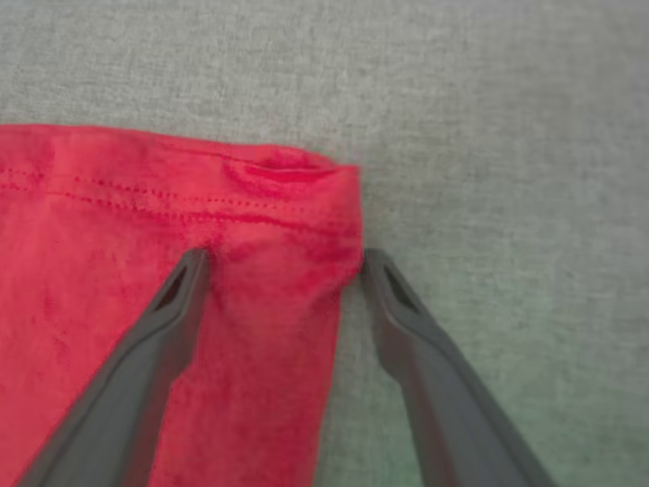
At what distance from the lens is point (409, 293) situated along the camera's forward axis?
0.296ft

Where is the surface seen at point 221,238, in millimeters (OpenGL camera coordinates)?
(-27, 1, -99)

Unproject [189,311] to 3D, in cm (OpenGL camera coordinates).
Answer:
(-3.0, -1.5, -8.2)

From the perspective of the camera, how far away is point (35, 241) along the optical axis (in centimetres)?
9.7

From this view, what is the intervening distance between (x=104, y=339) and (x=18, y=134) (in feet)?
0.217

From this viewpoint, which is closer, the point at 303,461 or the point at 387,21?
the point at 303,461

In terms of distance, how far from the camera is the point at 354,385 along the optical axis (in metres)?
0.097

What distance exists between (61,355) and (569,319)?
129mm

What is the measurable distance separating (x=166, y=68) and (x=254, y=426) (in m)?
0.104

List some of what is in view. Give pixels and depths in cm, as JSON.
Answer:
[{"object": "hem", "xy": [282, 186], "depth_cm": 10.1}]

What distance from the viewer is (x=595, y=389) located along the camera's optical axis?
0.099 m

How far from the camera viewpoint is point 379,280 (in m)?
0.093

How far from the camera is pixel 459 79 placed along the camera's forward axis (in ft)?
0.369

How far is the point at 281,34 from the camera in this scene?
0.372ft

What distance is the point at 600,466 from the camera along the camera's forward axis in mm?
96

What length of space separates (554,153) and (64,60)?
0.146 meters
